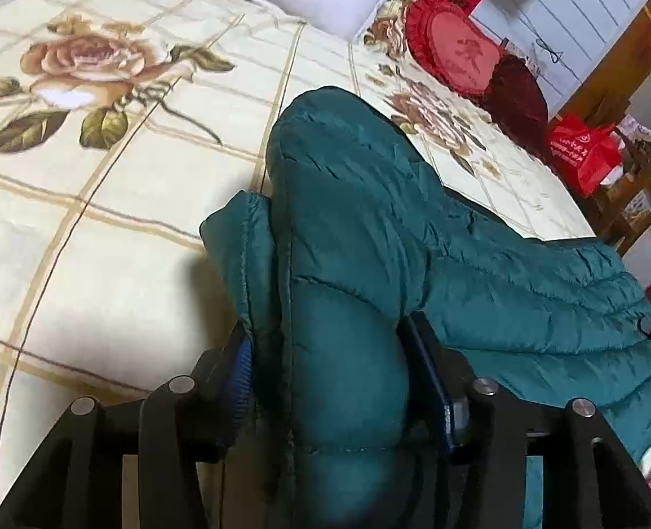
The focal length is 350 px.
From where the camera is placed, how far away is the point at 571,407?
0.211 feet

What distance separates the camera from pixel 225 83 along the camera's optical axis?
310 millimetres

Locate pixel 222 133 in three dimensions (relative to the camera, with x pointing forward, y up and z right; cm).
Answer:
(26.2, 10.6, -8.5)

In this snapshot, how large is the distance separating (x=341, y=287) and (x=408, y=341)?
0.086 ft

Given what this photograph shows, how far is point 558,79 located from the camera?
1096mm

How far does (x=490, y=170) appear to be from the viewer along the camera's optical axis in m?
0.547

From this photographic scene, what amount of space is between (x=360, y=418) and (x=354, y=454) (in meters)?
0.011

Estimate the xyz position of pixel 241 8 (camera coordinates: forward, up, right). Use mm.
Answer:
(471, 440, -150)

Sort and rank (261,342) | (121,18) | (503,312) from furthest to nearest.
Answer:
(121,18) > (503,312) > (261,342)

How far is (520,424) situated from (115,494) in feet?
0.299

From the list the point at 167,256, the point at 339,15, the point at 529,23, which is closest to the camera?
the point at 167,256

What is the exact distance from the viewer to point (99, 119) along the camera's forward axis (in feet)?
0.674

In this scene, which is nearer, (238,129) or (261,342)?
(261,342)

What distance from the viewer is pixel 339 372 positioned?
88 mm

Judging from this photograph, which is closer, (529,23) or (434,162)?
(434,162)

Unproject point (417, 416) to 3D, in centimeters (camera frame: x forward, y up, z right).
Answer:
(9.1, -4.4, 2.6)

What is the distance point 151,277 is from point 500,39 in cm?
141.2

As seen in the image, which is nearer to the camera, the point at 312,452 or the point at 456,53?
the point at 312,452

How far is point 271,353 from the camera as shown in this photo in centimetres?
10.1

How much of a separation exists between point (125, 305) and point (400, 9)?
1.133 meters

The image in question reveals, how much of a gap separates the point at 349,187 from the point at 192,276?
0.331 ft

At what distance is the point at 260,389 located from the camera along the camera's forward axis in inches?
4.02

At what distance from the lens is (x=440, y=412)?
74mm
